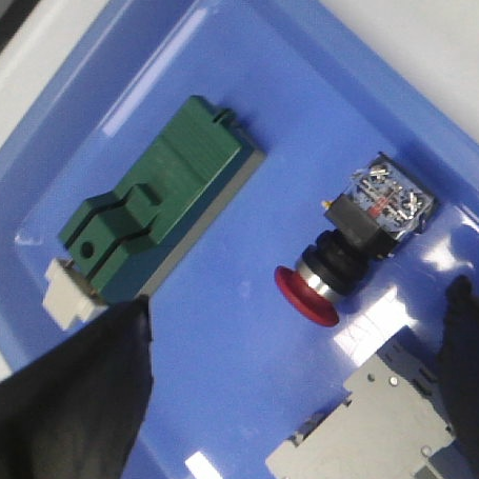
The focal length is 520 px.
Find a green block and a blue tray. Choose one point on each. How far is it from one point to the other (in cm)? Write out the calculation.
Green block: at (128, 235), depth: about 25.5 cm
Blue tray: at (243, 367), depth: about 27.3 cm
Gap across the image: about 9.0 cm
Depth gap = 27.3 - 25.5 = 1.8 cm
Distance = sqrt(gap across the image^2 + depth gap^2) = sqrt(9.0^2 + 1.8^2) = 9.2 cm
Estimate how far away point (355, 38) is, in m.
0.228
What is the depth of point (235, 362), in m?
0.275
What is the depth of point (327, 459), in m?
0.216
